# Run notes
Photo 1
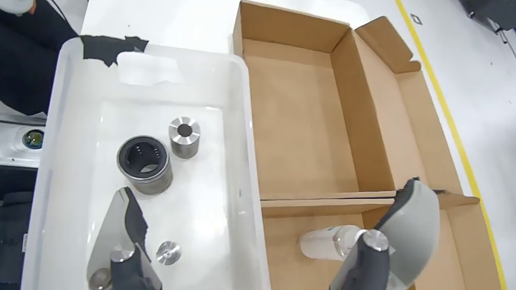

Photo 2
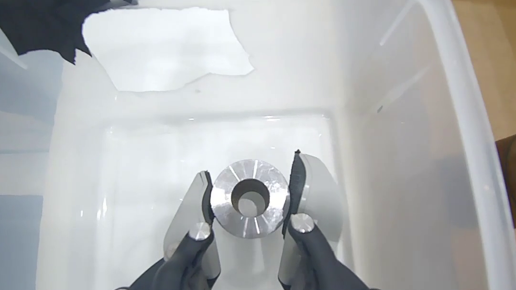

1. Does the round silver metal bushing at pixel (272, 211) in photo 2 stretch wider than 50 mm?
No
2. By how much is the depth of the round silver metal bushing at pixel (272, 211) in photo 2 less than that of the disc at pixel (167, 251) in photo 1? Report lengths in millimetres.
131 mm
